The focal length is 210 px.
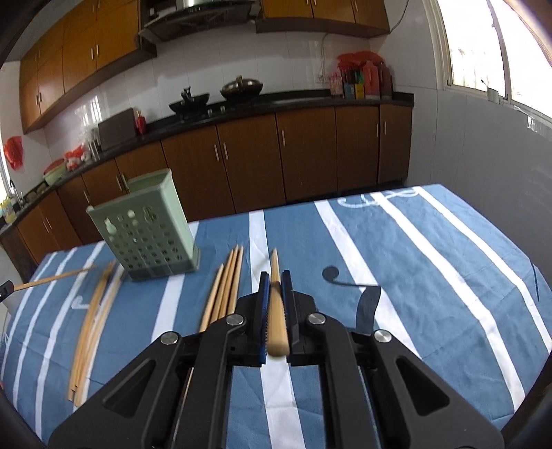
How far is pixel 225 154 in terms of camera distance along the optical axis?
1311mm

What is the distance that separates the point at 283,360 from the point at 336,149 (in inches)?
58.52

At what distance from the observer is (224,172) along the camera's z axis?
4.512 ft

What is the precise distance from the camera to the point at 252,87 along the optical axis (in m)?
1.27

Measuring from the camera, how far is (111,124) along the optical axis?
1362mm

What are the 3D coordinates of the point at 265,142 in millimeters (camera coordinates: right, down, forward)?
(-66, -535, 1323)

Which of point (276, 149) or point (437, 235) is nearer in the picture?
point (437, 235)

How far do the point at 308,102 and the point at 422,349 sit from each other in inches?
56.51

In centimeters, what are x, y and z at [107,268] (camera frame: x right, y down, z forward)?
(-33.6, 8.7, 32.1)

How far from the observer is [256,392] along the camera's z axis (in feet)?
0.51

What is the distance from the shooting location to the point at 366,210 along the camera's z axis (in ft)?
1.28

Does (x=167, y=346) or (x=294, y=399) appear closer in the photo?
(x=167, y=346)

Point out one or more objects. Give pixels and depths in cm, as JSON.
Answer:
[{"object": "green perforated utensil holder", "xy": [148, 235], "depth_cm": 25.3}, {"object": "blue-and-white striped tablecloth", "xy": [431, 276], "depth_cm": 23.2}]

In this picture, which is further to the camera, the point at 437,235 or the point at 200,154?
the point at 200,154

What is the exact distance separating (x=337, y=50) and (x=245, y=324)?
2.26 m

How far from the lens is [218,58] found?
1.36 metres

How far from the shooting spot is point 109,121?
134.0 centimetres

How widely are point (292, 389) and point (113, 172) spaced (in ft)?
5.34
